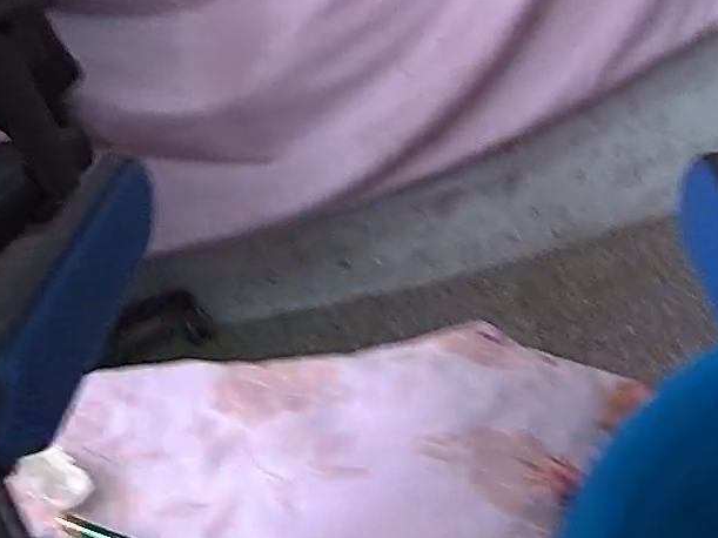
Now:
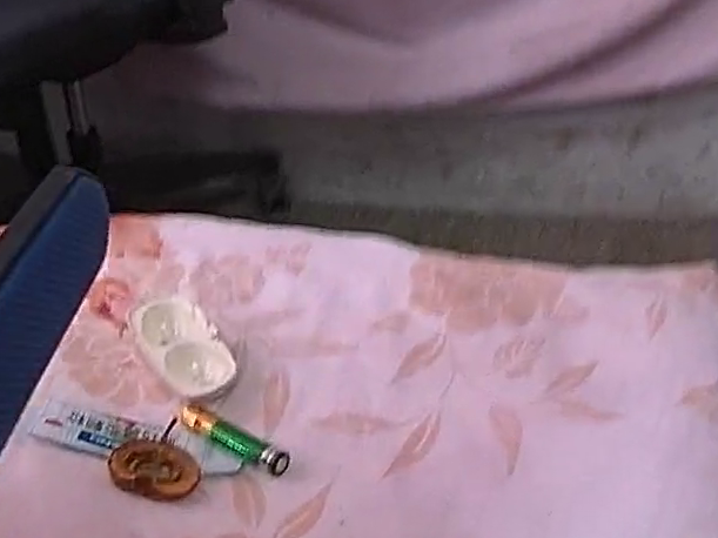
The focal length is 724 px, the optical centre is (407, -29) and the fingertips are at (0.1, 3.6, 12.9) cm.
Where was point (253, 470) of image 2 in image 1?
out of view
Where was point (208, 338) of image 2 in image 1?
[68, 465]
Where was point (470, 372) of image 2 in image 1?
[258, 456]
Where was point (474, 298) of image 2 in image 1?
[262, 396]
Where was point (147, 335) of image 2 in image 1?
[29, 473]
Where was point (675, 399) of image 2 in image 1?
[410, 448]
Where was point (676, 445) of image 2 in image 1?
[413, 487]
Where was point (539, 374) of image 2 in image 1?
[309, 448]
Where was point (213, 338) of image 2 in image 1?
[71, 465]
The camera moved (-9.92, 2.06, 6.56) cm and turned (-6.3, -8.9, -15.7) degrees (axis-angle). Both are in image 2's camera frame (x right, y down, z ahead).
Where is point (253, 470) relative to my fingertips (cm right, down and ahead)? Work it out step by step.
Match in image 1: out of view, so can't triangulate
Depth by eye ≈ 19.4 cm
Right of the camera ≈ -5.1 cm
Down from the camera ≈ 16.6 cm
From the fingertips = (right, down, depth) − fingertips = (-5.1, 16.6, 19.4) − (0.1, 3.6, 12.9) = (-5.2, 13.0, 6.5) cm
Is that point where the fingertips would close? no
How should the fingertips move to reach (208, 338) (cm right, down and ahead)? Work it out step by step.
Match in image 1: (68, 465)
Lens distortion: too large to triangulate
Depth by eye ≈ 24.4 cm
Right of the camera ≈ -7.6 cm
Down from the camera ≈ 14.1 cm
From the fingertips = (right, down, depth) − fingertips = (-7.6, 14.1, 24.4) − (0.1, 3.6, 12.9) = (-7.7, 10.5, 11.5) cm
Is that point where the fingertips would close? no
